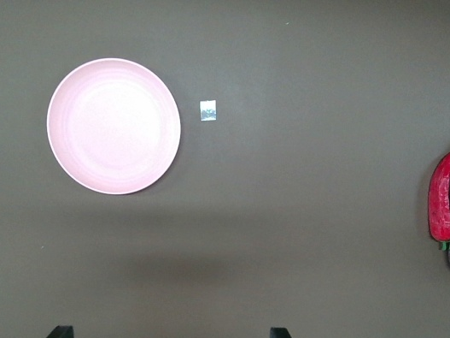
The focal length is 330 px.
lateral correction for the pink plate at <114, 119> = left
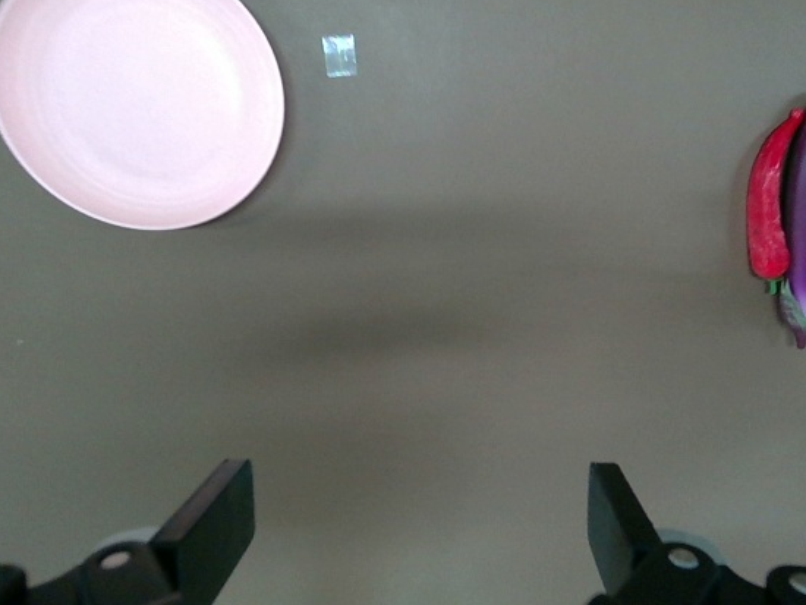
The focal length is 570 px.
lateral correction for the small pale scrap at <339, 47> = left
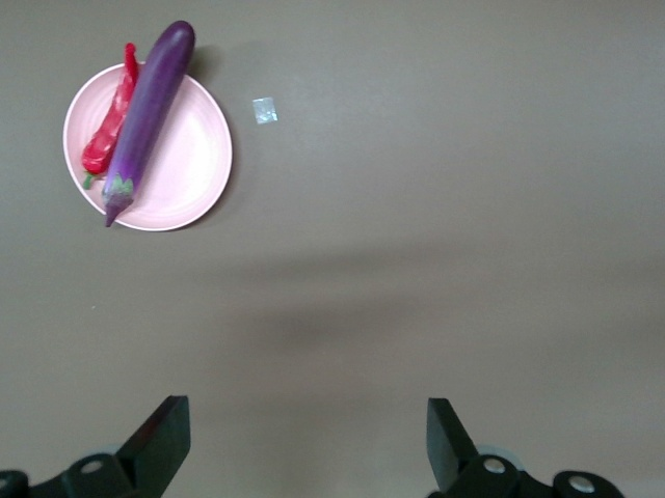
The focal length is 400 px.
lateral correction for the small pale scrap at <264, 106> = left
